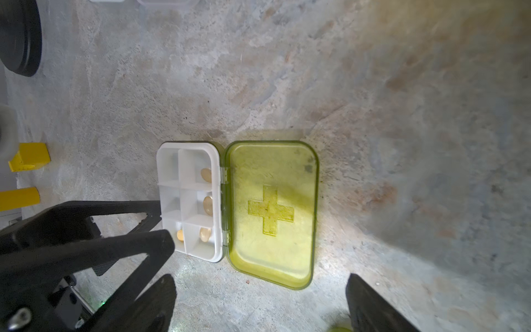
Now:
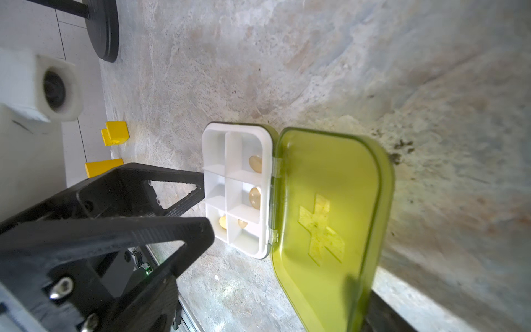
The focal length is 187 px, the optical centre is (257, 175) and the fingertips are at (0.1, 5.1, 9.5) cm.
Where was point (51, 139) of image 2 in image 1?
out of view
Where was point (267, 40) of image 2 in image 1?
[213, 80]
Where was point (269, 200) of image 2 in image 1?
[220, 204]
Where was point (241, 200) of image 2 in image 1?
[196, 210]
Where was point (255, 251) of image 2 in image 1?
[211, 255]
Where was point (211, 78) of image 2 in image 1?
[162, 105]
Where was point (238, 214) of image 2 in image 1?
[194, 222]
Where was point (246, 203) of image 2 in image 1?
[201, 212]
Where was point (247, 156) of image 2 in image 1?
[199, 169]
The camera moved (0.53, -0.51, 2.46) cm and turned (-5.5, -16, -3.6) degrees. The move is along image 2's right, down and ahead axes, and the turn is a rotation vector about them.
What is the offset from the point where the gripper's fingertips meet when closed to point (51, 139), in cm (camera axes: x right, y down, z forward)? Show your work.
In image 1: out of view, so can't triangulate
Estimated depth ≈ 12.1 cm
Right of the camera = (x − centre x) × depth ÷ focal length = (51 − 257) × 12.1 ÷ 187 = -13.3 cm
Down from the camera = (y − centre y) × depth ÷ focal length = (139 − 175) × 12.1 ÷ 187 = -2.3 cm
From the fingertips = (right, down, depth) − fingertips = (-13.3, -2.3, 12.1) − (0.1, 5.1, 9.5) = (-13.4, -7.4, 2.6) cm
If I closed now, would that point be between the fingertips? no
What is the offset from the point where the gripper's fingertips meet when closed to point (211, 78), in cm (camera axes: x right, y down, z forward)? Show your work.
In image 1: (162, 105)
Lens distortion: small, but non-square pixels can throw off triangulation
Estimated depth ≈ 16.5 cm
Right of the camera ≈ -4.0 cm
Down from the camera ≈ -8.0 cm
From the fingertips = (right, down, depth) − fingertips = (-4.0, -8.0, 16.5) − (0.1, 5.1, 9.5) = (-4.1, -13.1, 7.0) cm
If I closed now, would that point be between the fingertips? no
